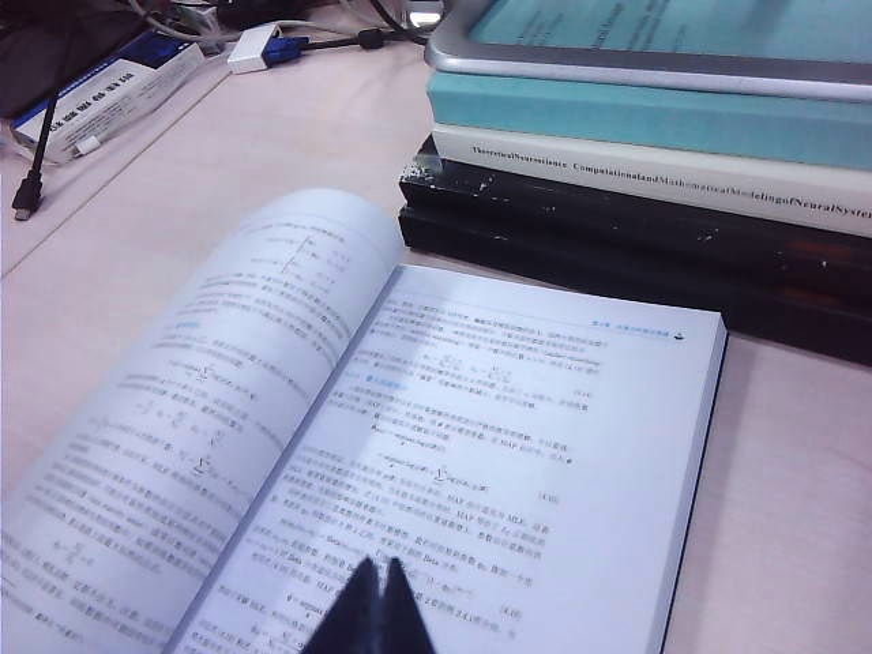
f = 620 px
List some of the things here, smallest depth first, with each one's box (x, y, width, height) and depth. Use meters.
teal book: [428, 72, 444, 98], 0.264 m
white book: [432, 123, 440, 114], 0.274 m
silver tablet: [425, 0, 447, 102], 0.280 m
open book: [3, 189, 723, 465], 0.321 m
black USB cable: [12, 15, 63, 206], 0.550 m

